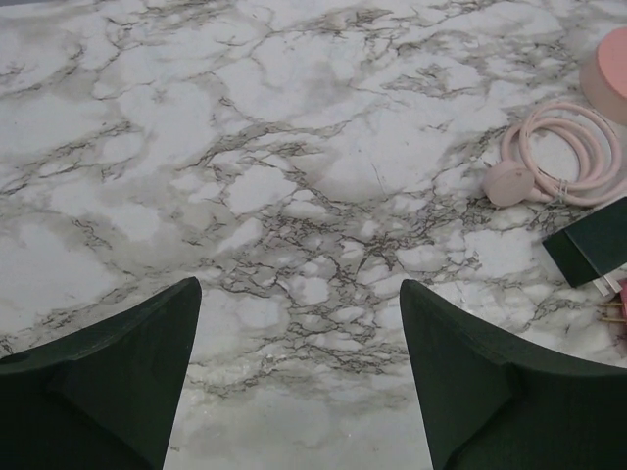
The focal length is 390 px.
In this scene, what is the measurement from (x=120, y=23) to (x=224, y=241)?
10.25 inches

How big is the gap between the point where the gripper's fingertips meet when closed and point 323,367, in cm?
15.0

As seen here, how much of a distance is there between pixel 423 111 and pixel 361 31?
111mm

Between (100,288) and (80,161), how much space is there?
0.117 m

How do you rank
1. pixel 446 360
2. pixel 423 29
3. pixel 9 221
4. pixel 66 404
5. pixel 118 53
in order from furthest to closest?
pixel 423 29 > pixel 118 53 > pixel 9 221 > pixel 446 360 > pixel 66 404

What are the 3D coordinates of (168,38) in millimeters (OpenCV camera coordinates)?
(-146, -199, 375)

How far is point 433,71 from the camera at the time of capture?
37.6 centimetres

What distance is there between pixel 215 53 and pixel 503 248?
0.321 meters

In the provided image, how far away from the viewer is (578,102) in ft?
1.222

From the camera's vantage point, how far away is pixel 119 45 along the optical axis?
1.214 feet

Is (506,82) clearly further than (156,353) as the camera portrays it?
Yes

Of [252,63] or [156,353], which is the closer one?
[156,353]

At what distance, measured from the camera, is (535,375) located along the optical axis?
5.8 cm

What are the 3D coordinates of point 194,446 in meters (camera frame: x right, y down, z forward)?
(-0.083, 0.141, 0.258)

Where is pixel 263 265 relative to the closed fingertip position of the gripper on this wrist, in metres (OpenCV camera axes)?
(-0.036, 0.002, 0.154)

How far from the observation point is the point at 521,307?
300 millimetres

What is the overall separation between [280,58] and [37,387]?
0.370 m

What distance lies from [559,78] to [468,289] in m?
0.248

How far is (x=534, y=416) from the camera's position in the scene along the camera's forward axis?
5.8cm

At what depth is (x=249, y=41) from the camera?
0.379m

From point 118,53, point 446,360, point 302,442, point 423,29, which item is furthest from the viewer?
point 423,29

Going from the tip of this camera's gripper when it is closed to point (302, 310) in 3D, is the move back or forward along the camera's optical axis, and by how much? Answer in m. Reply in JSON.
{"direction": "forward", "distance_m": 0.143}

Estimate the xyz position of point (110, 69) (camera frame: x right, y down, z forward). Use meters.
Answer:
(-0.196, -0.162, 0.360)

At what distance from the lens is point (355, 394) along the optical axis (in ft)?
0.899

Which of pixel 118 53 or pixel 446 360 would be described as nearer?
pixel 446 360

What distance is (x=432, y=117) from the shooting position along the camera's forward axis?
1.173ft

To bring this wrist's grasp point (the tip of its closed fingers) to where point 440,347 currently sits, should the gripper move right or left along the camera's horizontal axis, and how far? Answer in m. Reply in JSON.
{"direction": "right", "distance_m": 0.039}
